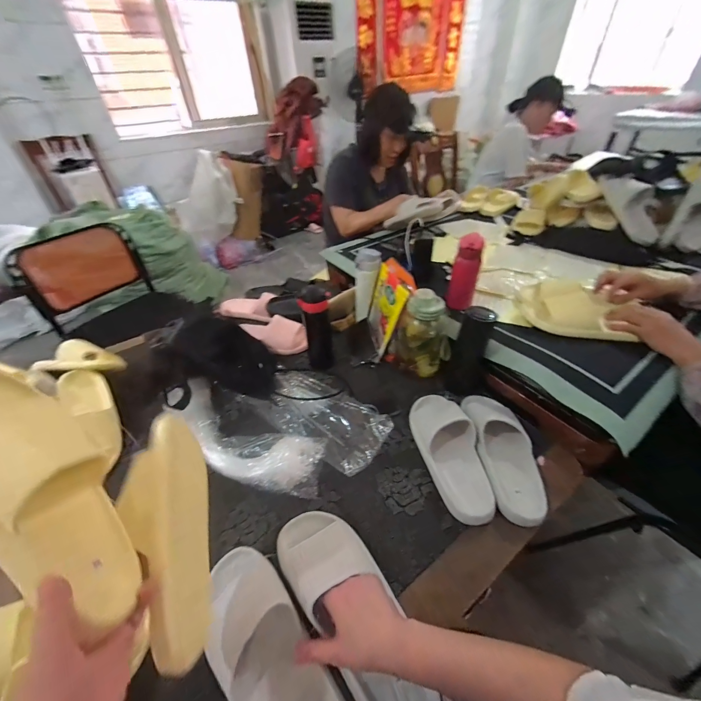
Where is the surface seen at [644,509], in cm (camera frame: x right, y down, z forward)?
(66.4, 35.9, 70.9)

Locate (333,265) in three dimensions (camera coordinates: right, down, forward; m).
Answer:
(-0.062, -0.303, 1.119)

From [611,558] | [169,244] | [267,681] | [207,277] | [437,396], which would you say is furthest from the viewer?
[207,277]

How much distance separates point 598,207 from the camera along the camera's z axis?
1.04m

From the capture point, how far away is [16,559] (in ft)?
0.76

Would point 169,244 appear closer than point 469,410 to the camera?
No

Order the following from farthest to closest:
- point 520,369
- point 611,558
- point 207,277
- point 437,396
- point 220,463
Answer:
1. point 207,277
2. point 611,558
3. point 437,396
4. point 520,369
5. point 220,463

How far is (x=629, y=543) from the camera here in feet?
3.53

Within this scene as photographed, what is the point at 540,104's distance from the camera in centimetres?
179.5

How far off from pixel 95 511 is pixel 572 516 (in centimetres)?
141.0

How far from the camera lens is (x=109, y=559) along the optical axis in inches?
11.51

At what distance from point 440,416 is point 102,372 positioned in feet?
2.46

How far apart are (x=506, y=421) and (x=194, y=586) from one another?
545mm

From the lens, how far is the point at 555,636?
0.89m

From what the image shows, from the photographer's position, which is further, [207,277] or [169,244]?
[207,277]

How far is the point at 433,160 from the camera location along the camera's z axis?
203.1cm

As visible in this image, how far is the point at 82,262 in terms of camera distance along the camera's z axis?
1.76 m

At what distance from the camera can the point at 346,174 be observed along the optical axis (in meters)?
1.29

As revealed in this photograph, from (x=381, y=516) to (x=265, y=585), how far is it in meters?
0.20

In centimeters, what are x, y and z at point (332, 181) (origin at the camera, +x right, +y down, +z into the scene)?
(-7.4, -70.7, 131.4)

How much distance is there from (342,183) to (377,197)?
16.1 centimetres

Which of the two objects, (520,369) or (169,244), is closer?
(520,369)

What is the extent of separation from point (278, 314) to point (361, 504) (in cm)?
54.1
